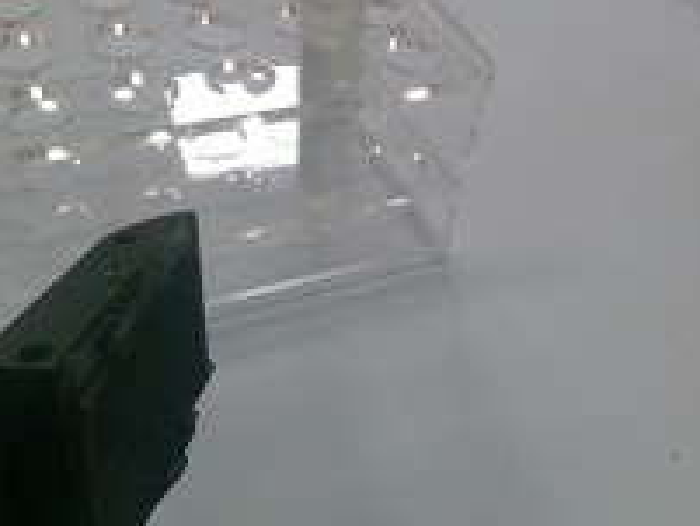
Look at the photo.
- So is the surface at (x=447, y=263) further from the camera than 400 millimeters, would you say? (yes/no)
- No
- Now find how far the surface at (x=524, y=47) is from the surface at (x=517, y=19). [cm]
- 2.6 centimeters
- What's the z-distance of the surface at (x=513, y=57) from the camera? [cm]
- 34.2 centimeters
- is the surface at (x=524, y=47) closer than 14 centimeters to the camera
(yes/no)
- No
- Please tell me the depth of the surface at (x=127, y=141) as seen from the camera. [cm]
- 17.5 centimeters
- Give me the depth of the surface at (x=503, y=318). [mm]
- 236 millimeters
